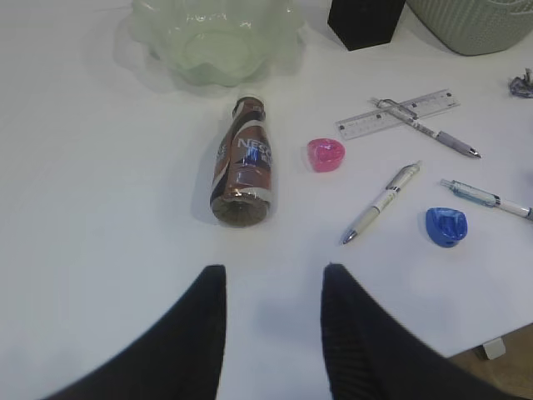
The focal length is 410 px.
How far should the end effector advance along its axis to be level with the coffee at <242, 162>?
Estimated 10.7in.
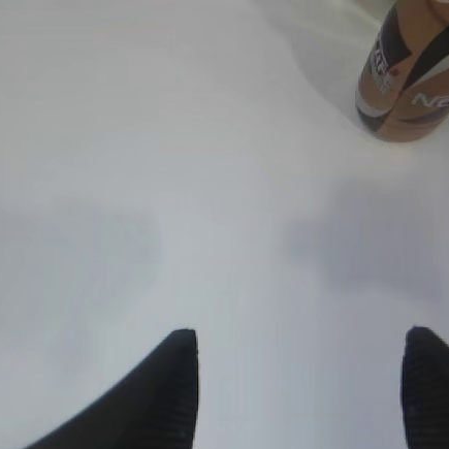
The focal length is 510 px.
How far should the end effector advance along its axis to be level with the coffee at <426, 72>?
Estimated 6.1in.
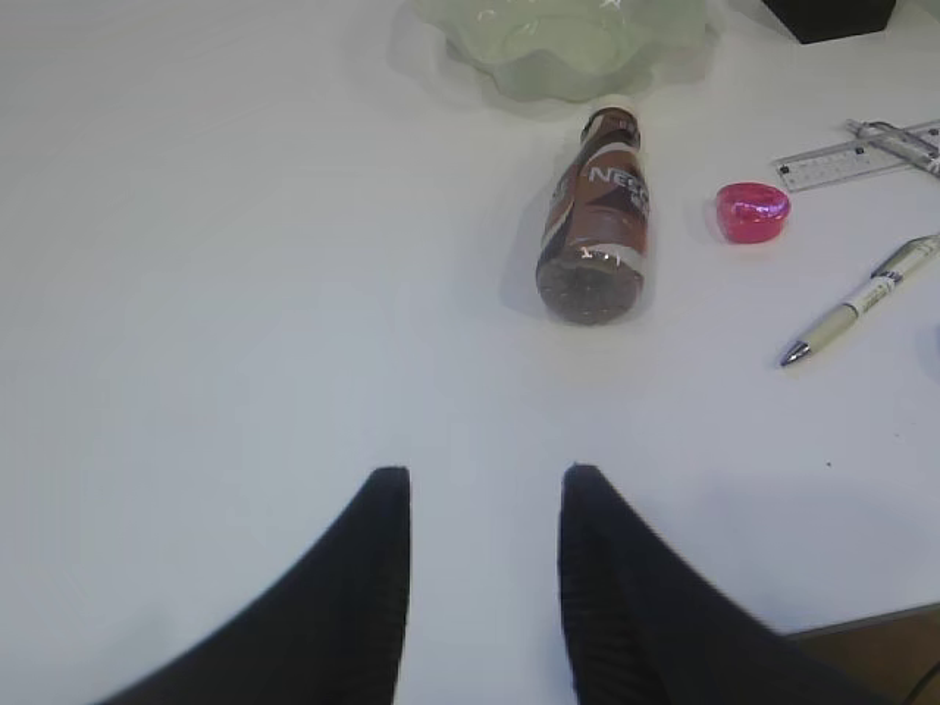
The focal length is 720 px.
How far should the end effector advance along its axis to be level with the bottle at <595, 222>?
Estimated 10.8in.
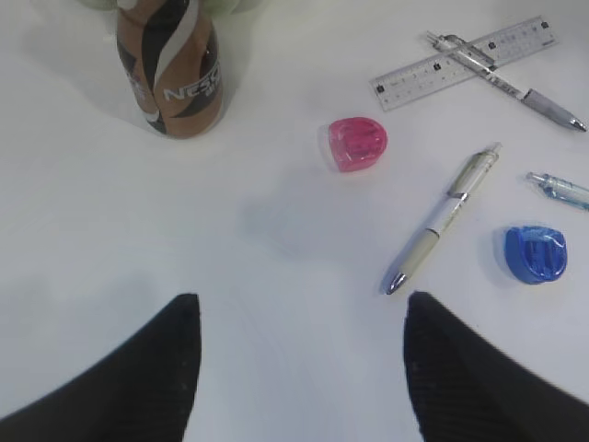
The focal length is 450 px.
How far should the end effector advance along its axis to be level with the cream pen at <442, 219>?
Estimated 7.7in.
